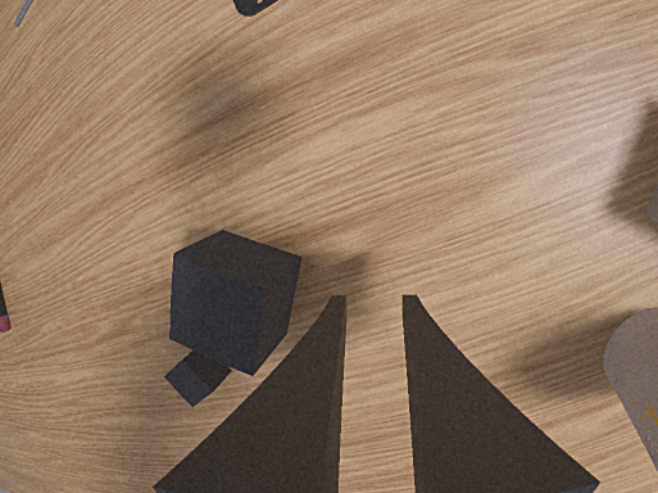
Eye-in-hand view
[request] My hand camera: how far up or down to the block at (232, 299) from my aim? (in centimetres) Round it.
[reply] down by 1
[request] From the jaws, how far left or right is the block at (232, 299)? (in centimetres) Round it.
[reply] left by 5
[request] How should I move — left/right, up/down — so the gripper aims at the cube at (196, 376)? (in centimetres) Round it.
[reply] left by 9, down by 7
[request] What's the approach distance from the fingertips to the cube at (196, 376)? (in centimetres) Round it. Leave out the unit.
[reply] 3
